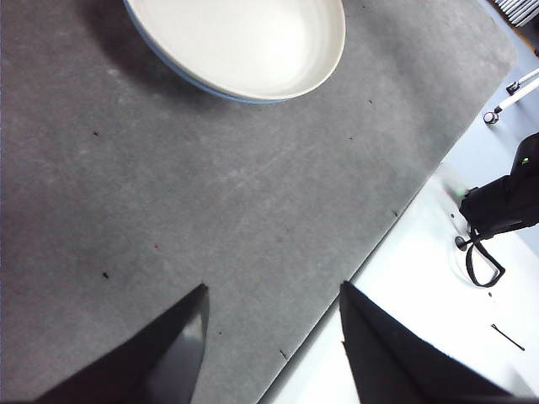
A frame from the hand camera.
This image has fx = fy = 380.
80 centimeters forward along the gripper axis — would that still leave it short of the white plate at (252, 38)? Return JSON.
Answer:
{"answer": false}
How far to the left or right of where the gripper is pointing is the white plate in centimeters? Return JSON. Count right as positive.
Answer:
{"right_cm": -2.6}
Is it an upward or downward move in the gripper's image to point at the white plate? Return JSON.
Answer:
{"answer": "up"}
